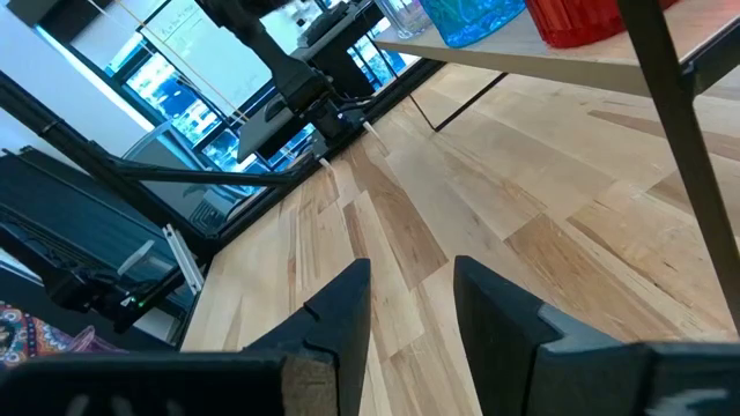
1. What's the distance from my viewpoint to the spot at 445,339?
26.9 centimetres
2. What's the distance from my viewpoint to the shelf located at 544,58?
14.6 centimetres
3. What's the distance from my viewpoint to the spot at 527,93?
43.8 centimetres
